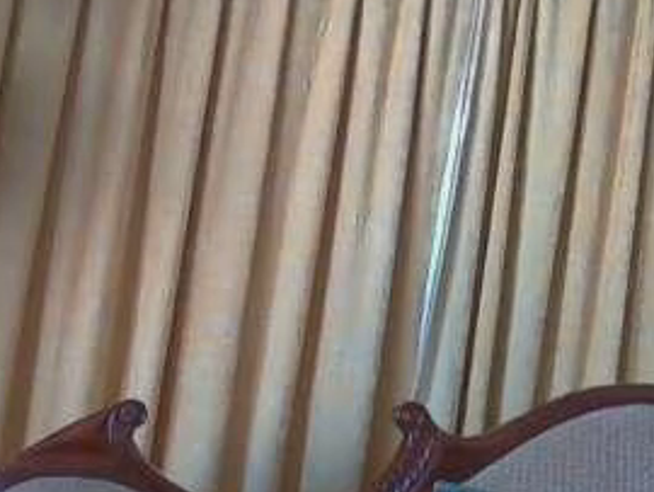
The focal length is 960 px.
depth of the spot at pixel column 386, row 241 - 2.48 meters
Distance (the spot at pixel column 587, row 81, the spot at pixel column 410, row 100) - 0.49 meters
Distance (the spot at pixel column 85, row 44, the spot at pixel column 192, row 1) - 0.30 meters
camera-to-spot at pixel column 587, row 81 distance - 2.66 meters
range to the spot at pixel column 192, row 1 - 2.46 meters
the spot at pixel column 85, row 44 depth (from camera) - 2.40 meters
